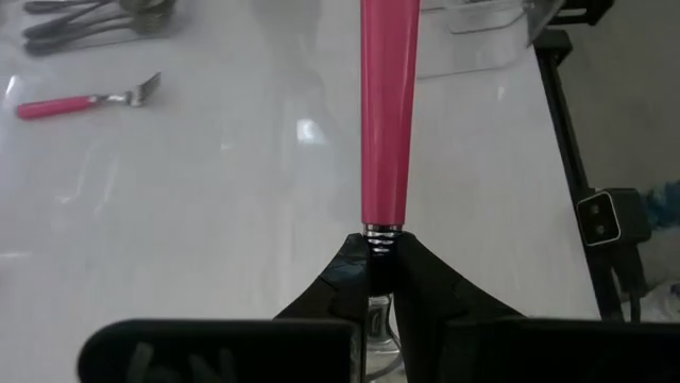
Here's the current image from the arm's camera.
The point at (232, 262) is at a depth of 34.2 cm.
The distance between the lens and the point at (160, 120) is 40.1 cm.
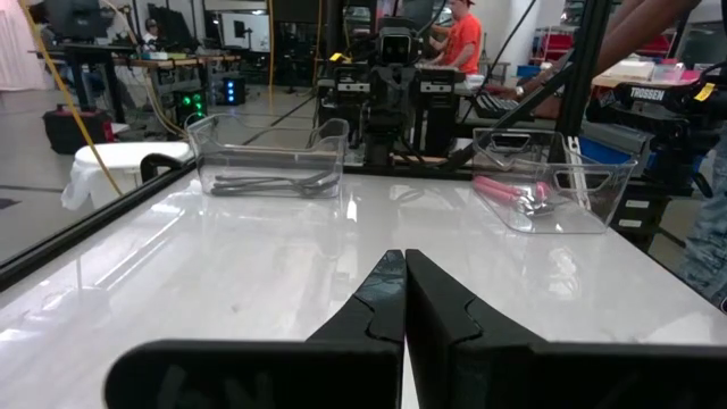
The point at (474, 285) is at a depth of 39.2 cm.
The distance between the lens and the point at (608, 200) is 55.0 cm.
